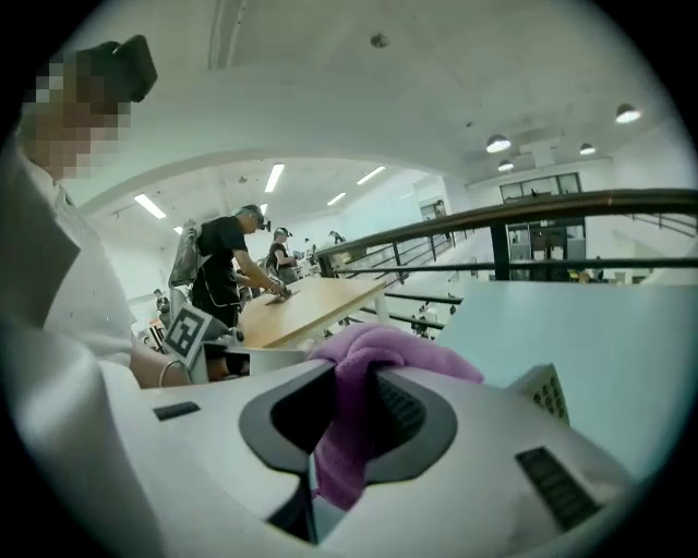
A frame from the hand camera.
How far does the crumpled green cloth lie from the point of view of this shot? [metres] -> I can't spot any crumpled green cloth.
